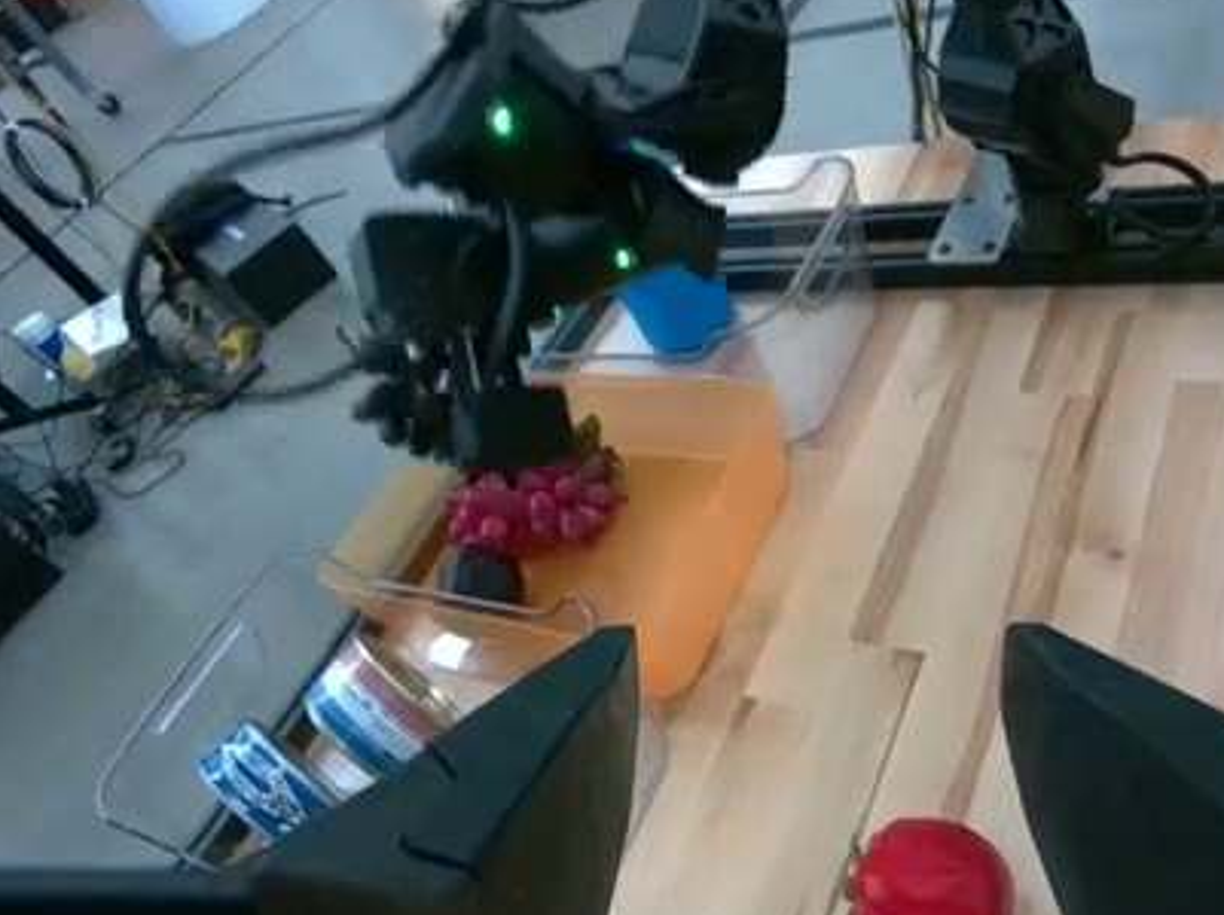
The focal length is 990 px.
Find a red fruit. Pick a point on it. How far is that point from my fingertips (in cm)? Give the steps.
Where the fingertips would meet: pixel (826, 660), depth ≈ 11.0 cm
Red fruit: pixel (926, 892), depth ≈ 36.6 cm
Ahead = object depth − fingertip depth = 36.6 − 11.0 = 25.6 cm
Right of the fingertips ≈ 6.1 cm
Down from the fingertips ≈ 13.1 cm
Total distance = √(ahead² + right² + down²) = √(25.6² + 6.1² + 13.1²) = 29.4 cm
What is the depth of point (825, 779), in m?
0.473
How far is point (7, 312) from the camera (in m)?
3.539
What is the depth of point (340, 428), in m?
2.534
